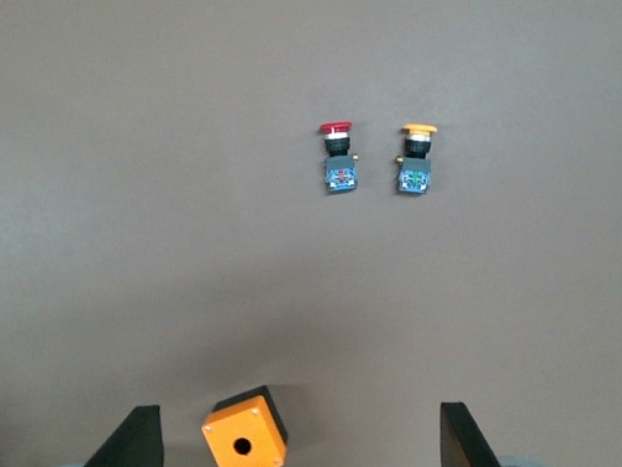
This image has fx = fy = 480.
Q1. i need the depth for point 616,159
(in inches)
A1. It's 21.4 in away.

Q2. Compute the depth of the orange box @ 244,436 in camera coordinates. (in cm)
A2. Maybe 54.7 cm.

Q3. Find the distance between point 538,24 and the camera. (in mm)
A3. It's about 534 mm away.

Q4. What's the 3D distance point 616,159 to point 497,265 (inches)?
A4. Approximately 7.2 in.

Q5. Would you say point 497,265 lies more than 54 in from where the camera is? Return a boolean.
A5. False

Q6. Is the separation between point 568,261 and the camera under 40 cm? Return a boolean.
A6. False

